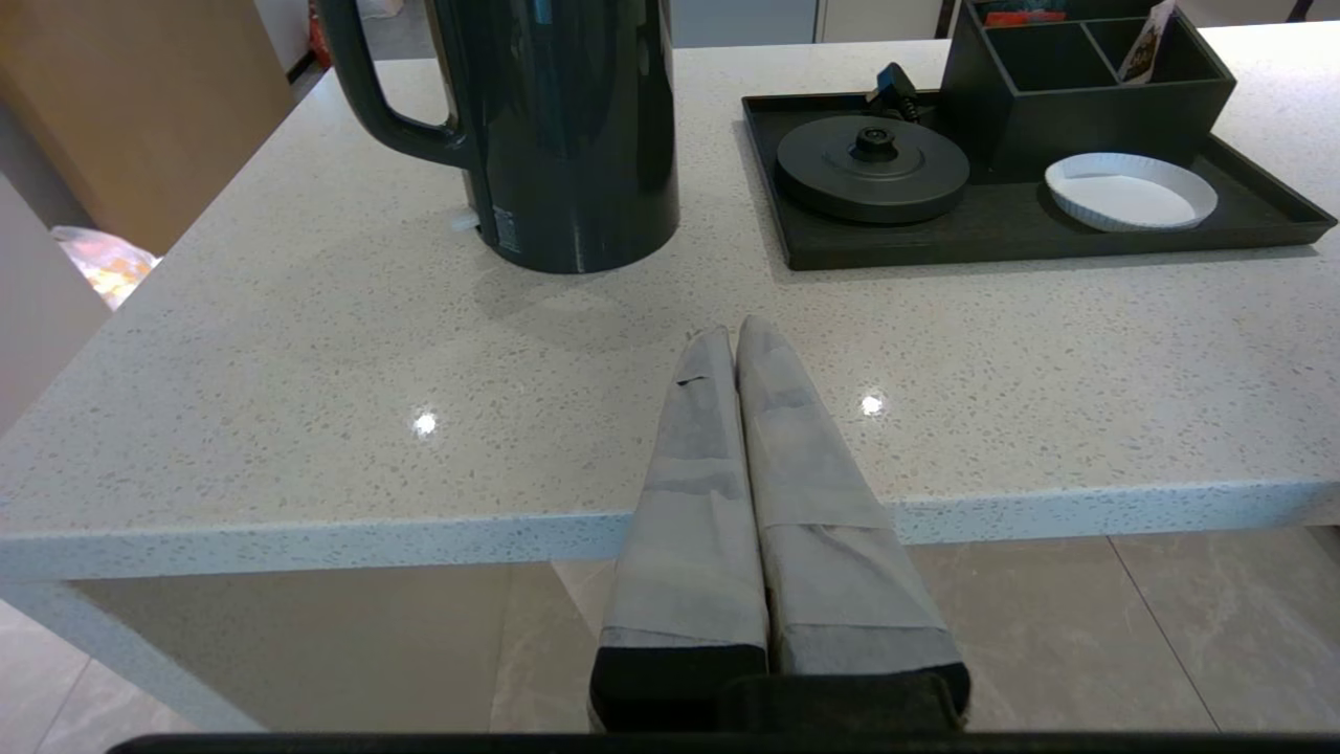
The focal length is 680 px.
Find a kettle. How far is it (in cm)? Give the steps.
Pixel: (565, 126)
Endpoints: (373, 137), (675, 137)
Apparent size = 675 - 373 = 302 px
Physical size ~ 17.0 cm
Depth = focal length * physical size / apparent size = 680 * 17.0 / 302 = 38.3 cm
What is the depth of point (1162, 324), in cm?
39.6
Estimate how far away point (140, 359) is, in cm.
39.4
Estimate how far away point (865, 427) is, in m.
0.344
